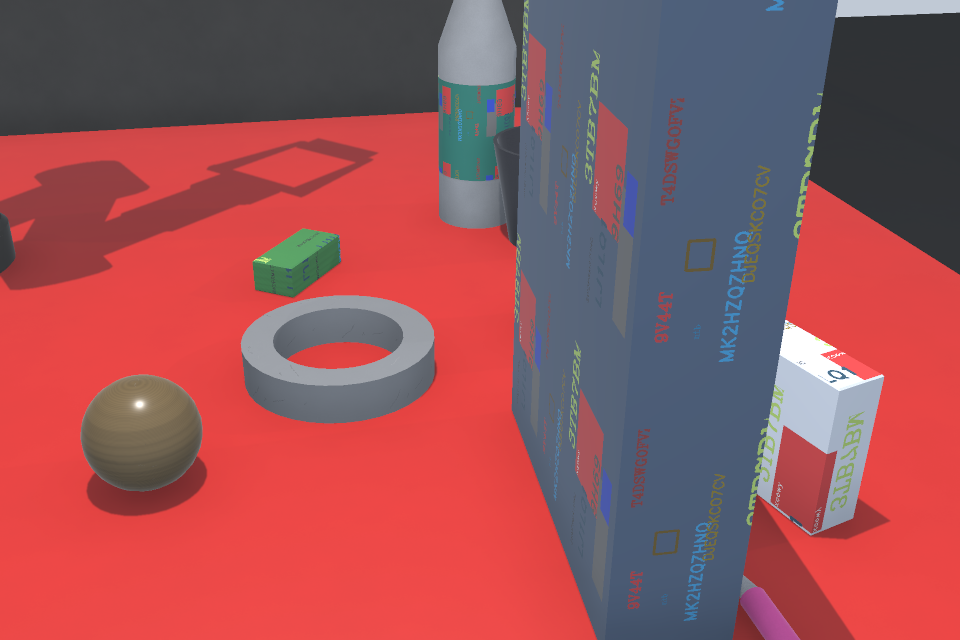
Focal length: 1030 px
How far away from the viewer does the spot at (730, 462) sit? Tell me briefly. The spot at (730, 462) is at a depth of 379 millimetres.
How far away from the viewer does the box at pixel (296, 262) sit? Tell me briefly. The box at pixel (296, 262) is at a depth of 701 millimetres.
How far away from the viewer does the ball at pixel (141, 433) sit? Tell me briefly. The ball at pixel (141, 433) is at a depth of 476 millimetres.
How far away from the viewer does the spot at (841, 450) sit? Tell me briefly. The spot at (841, 450) is at a depth of 466 millimetres.
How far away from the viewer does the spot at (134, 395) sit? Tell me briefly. The spot at (134, 395) is at a depth of 483 millimetres.
